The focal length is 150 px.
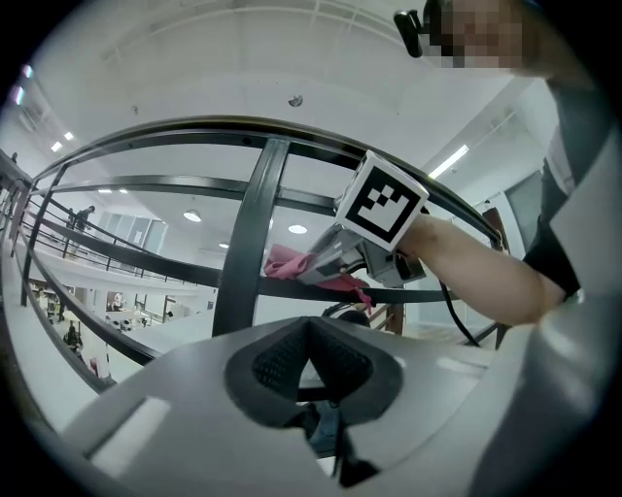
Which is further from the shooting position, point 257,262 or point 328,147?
point 328,147

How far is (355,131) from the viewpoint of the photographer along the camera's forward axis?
2209 mm

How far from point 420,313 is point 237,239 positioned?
3.71 m

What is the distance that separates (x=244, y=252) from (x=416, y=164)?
2072mm

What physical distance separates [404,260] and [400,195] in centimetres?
10.6

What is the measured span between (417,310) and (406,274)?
3.42 meters

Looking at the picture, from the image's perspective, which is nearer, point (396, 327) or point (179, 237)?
point (396, 327)

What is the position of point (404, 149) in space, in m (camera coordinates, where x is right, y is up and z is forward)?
(1.310, 1.329, 1.552)

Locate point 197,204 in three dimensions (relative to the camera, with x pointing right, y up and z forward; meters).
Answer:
(-3.462, 1.358, 3.848)

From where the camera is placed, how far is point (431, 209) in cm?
281.9

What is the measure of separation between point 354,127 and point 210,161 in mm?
3253

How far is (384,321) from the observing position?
1.48 metres

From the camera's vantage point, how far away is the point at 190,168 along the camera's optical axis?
2884 millimetres

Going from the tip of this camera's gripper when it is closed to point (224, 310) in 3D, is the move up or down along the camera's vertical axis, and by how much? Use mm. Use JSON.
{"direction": "down", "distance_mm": 33}

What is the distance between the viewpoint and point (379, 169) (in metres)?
0.12

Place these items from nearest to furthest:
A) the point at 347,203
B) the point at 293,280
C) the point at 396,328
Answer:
the point at 347,203 → the point at 293,280 → the point at 396,328

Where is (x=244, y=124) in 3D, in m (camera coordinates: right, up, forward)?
(-0.157, 0.304, 0.280)

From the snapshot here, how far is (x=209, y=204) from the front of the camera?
3.94m

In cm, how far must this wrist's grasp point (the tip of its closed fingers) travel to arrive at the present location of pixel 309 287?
14.1

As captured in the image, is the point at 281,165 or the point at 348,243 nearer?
the point at 348,243

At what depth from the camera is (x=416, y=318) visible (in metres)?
2.45

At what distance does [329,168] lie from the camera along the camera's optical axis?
10.120 feet

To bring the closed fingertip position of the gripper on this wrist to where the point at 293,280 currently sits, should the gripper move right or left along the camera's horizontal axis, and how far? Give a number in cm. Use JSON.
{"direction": "left", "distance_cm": 3.3}

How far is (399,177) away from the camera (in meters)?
0.12

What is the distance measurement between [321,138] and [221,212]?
5.05 meters

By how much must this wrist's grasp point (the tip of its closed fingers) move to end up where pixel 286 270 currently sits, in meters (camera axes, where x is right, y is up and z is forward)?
(-0.042, 0.018, 0.110)

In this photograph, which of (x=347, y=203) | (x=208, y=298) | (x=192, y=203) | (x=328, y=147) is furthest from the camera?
(x=208, y=298)
